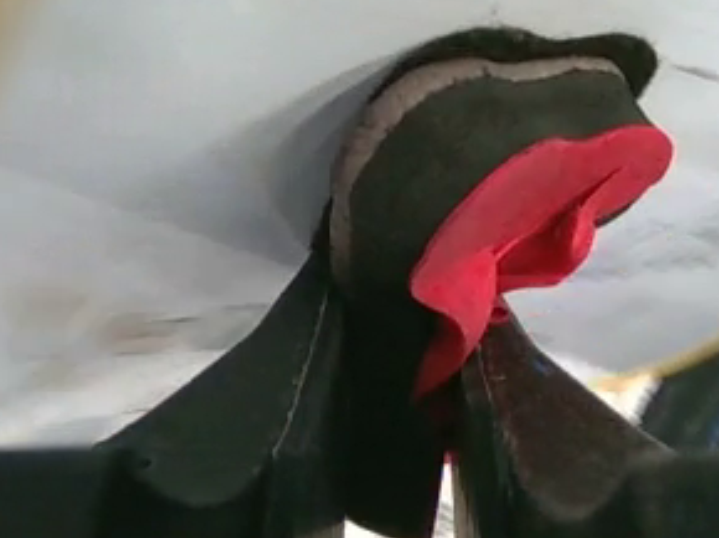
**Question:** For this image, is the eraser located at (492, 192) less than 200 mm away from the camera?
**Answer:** yes

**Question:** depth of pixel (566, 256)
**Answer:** about 11.2 cm

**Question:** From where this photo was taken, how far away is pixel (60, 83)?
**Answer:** about 8.9 cm

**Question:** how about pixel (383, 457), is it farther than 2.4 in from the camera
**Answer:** yes

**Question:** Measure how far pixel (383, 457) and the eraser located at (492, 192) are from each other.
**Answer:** about 3.9 cm

